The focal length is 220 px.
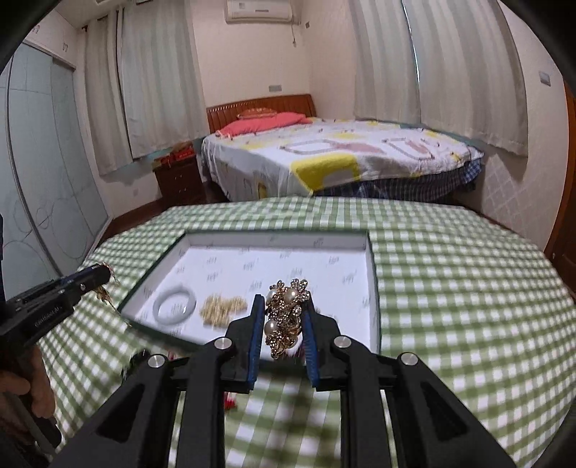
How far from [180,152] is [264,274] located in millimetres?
2146

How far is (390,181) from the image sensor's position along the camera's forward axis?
27.38 inches

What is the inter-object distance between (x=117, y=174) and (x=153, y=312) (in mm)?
2521

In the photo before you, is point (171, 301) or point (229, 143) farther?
point (229, 143)

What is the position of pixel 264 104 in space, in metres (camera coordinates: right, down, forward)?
(-0.201, -1.716, 2.260)

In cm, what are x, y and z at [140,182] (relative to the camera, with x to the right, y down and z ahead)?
(-162.3, -74.1, 210.0)

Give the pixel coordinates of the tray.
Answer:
[371,288]

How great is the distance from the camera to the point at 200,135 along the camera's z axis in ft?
6.862

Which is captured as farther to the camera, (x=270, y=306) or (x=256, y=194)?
(x=256, y=194)

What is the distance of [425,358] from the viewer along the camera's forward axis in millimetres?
170

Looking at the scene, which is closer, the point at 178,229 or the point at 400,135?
the point at 178,229

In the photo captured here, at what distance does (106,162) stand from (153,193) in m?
0.722

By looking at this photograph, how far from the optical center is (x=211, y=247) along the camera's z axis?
0.399 metres

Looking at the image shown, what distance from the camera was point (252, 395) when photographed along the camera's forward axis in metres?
0.175

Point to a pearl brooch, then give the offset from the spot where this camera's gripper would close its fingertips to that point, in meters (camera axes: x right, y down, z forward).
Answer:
[286, 324], offset (0.002, 0.010, -0.003)

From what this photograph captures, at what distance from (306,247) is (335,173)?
345mm

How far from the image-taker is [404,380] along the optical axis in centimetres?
5.3

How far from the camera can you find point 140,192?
84.72 inches

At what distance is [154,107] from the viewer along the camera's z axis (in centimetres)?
170.8
